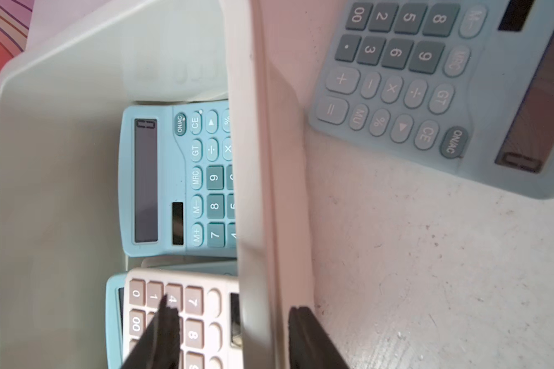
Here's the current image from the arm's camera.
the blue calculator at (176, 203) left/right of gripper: left
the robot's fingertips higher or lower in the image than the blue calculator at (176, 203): lower
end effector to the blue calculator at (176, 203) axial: 5 in
